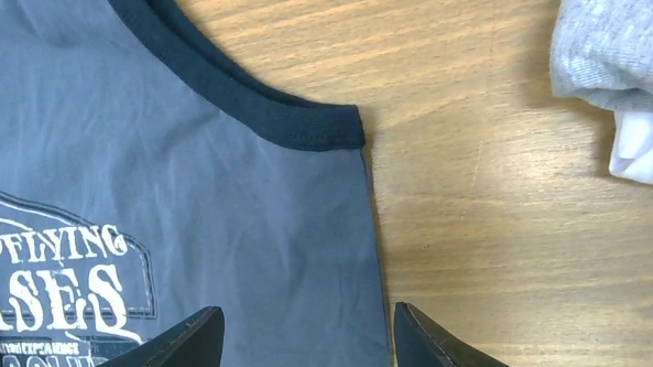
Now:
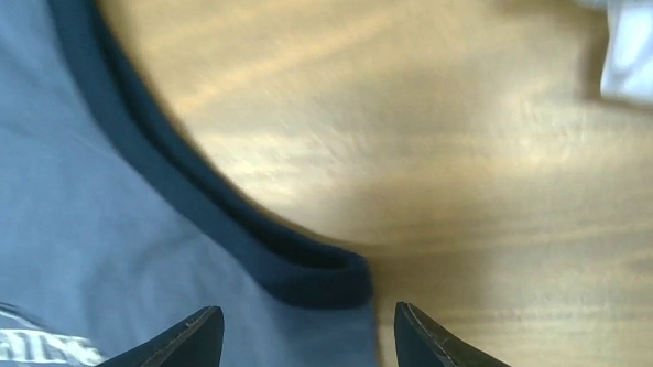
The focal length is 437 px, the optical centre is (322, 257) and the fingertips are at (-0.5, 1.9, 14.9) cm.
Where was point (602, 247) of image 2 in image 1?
[613, 294]
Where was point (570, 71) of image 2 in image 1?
[586, 151]
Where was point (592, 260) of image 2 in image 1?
[604, 305]
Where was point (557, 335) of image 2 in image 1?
out of view
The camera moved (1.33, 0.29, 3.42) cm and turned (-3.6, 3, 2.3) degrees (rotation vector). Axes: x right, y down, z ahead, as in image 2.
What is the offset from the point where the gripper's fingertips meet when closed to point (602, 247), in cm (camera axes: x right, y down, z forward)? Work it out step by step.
Same point in image 1: (613, 294)
Lens distortion: small
Corrected for the turn = (613, 294) rotated by (3.6, -3, -2.3) degrees = (581, 255)
Disparity in x = 581 − 602 = -21 px
Pixels from centre = 581 − 322 = 259 px
Depth = (focal length × move right − pixels from centre × move ahead) / disparity = (437 × 1.33 − 259 × 3.42) / (-21) = (581.21 − 885.78) / (-21) = -304.57 / (-21) = 14.5 cm
Right of the camera = (x − centre x) × depth / focal length = (602 − 322) × 14.5 / 437 = 9.3 cm
Down from the camera = (y − centre y) × depth / focal length = (247 − 257) × 14.5 / 437 = -0.3 cm
From the fingertips = (right, down, depth) − fingertips = (9.3, -0.3, 14.5) − (-0.5, 1.9, 14.9) = (9.8, -2.2, -0.4) cm
Is that point where the fingertips would close? no
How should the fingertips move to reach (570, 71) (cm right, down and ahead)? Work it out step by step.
Same point in image 1: (586, 151)
Lens distortion: small
Corrected for the turn = (586, 151) rotated by (3.6, -3, -2.3) degrees = (555, 115)
Disparity in y = 115 − 71 = 44 px
Pixels from centre = 115 − 257 = -142 px
Depth = (focal length × move down − pixels from centre × move ahead) / disparity = (437 × 0.29 − (-142) × 3.42) / 44 = (126.73 − (-485.64)) / 44 = 612.37 / 44 = 13.9 cm
Right of the camera = (x − centre x) × depth / focal length = (570 − 322) × 13.9 / 437 = 7.9 cm
Down from the camera = (y − centre y) × depth / focal length = (71 − 257) × 13.9 / 437 = -5.9 cm
From the fingertips = (right, down, depth) − fingertips = (7.9, -5.9, 13.9) − (-0.5, 1.9, 14.9) = (8.4, -7.8, -1.0) cm
Is that point where the fingertips would close? no
